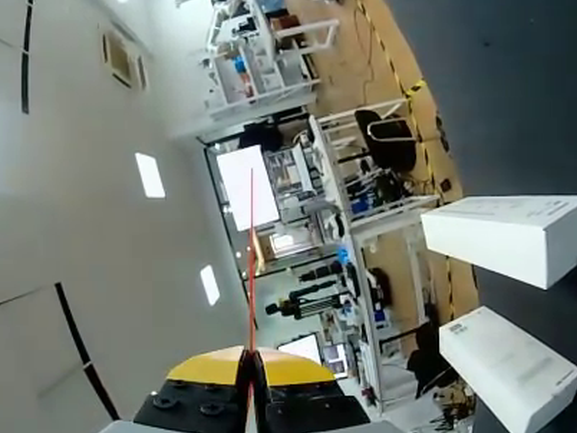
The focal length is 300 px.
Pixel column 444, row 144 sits 165 cm from the camera.
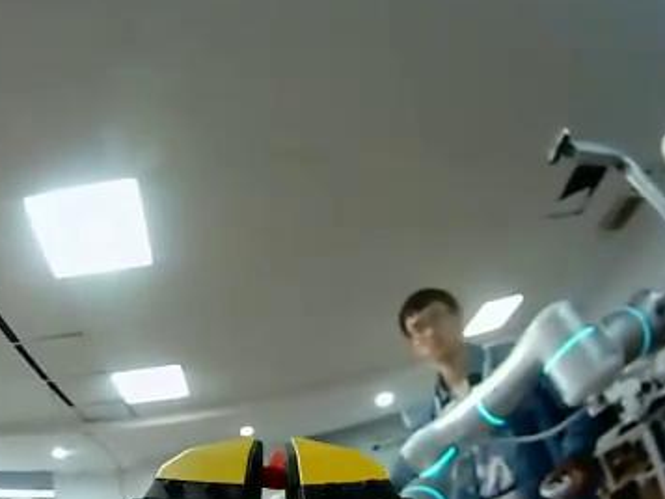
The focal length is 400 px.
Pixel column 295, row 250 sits 239 cm from the camera.
